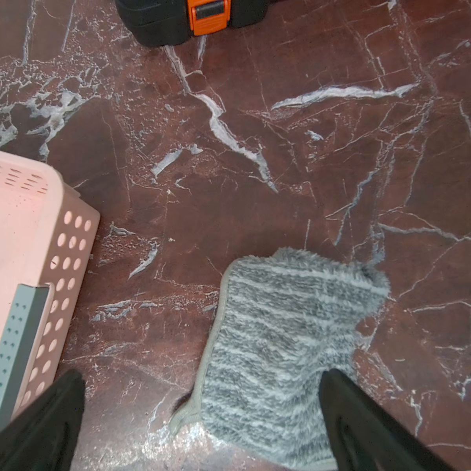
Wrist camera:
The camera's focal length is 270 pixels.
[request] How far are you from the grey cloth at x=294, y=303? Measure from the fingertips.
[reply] 94 millimeters
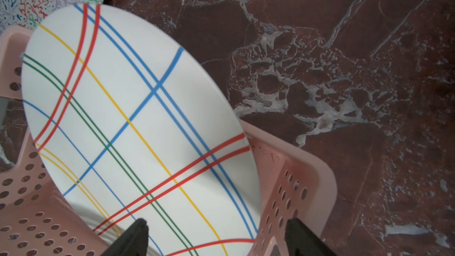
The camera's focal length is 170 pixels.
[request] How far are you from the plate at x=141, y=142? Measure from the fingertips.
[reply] 92 millimeters
